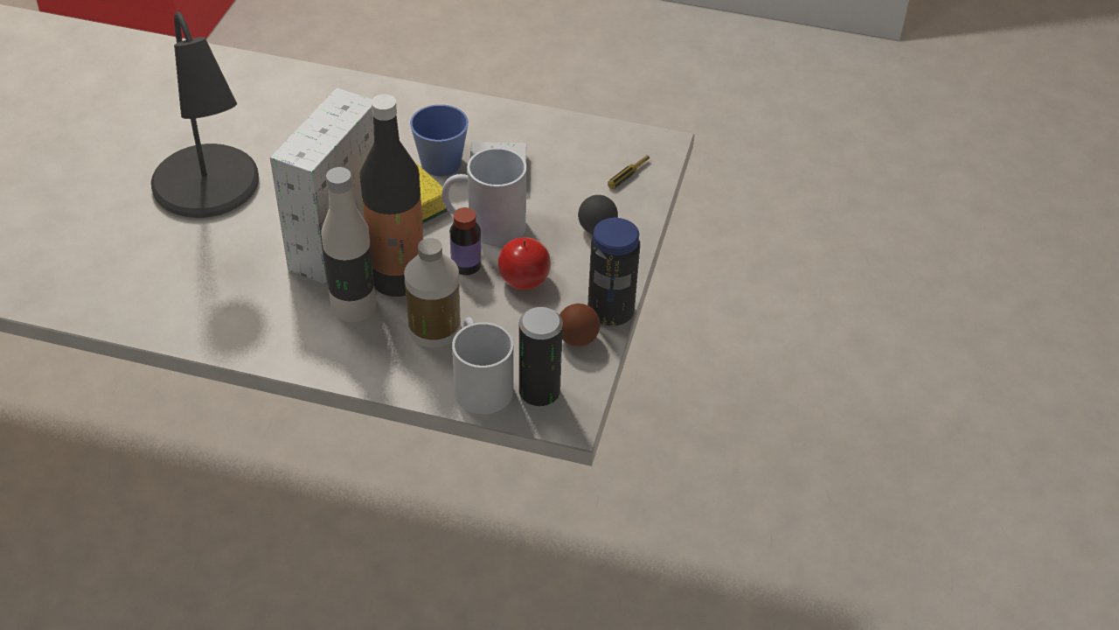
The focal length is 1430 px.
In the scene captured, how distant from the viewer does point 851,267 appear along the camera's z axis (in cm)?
307.7

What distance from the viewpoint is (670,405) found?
279.6 centimetres

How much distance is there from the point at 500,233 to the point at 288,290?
11.83 inches

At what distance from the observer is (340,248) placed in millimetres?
1799

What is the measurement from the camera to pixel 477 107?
2217 millimetres

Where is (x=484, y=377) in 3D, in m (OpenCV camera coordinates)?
(-0.091, 0.076, 1.742)

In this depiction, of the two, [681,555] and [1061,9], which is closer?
[681,555]

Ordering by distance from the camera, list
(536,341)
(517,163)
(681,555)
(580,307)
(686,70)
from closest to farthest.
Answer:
(536,341) → (580,307) → (517,163) → (681,555) → (686,70)

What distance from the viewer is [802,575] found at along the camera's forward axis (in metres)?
2.533

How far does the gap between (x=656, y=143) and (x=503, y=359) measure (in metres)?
0.574

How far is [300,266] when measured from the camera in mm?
1940

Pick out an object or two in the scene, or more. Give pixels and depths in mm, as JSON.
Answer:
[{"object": "jar", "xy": [614, 270], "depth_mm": 1820}, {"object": "bottle", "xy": [465, 241], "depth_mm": 1916}]

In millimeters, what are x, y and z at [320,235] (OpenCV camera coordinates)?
(-314, -104, 1876)

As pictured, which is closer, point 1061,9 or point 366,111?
point 366,111

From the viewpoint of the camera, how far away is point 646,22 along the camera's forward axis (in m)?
3.685

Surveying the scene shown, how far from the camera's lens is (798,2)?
143.59 inches

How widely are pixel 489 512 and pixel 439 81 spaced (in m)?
1.292

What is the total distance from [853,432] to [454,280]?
3.991 feet
